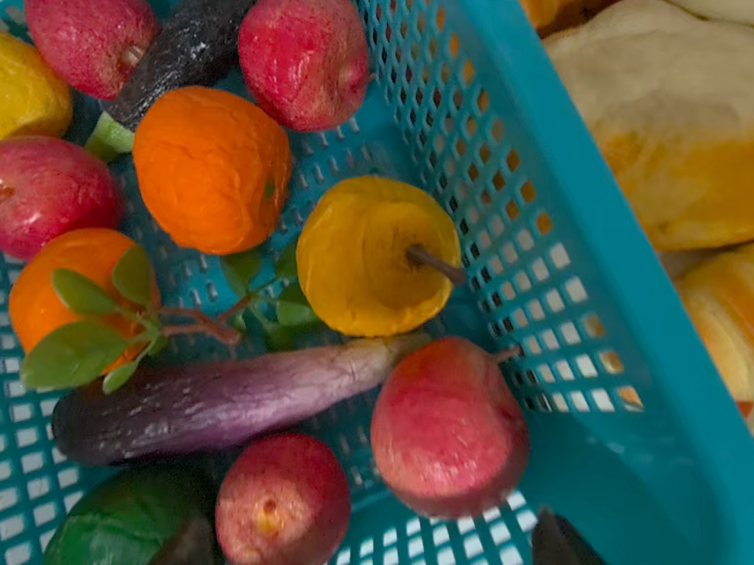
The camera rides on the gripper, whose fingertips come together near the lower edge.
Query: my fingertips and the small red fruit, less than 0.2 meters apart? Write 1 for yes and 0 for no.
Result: 1
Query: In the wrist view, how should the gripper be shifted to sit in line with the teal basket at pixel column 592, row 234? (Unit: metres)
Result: 0.060 meters right, then 0.041 meters up
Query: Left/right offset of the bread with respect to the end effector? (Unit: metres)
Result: 0.117 meters right
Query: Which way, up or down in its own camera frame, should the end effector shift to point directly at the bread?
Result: up
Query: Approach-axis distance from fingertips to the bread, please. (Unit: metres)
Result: 0.106 meters
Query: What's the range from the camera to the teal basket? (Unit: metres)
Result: 0.125 meters
